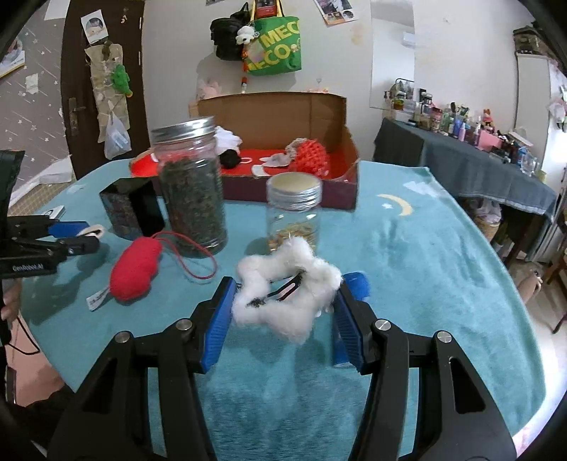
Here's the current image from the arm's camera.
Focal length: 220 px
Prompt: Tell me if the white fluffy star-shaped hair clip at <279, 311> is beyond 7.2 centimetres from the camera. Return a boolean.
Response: true

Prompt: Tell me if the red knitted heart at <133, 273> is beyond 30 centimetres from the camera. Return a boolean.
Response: false

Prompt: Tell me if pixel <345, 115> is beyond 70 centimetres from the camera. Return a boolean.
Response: false

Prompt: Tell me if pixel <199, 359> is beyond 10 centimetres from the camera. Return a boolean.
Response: false

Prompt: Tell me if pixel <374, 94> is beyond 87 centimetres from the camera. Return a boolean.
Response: true

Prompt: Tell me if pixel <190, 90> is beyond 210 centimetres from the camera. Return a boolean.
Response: false

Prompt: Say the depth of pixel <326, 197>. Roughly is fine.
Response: 27 centimetres

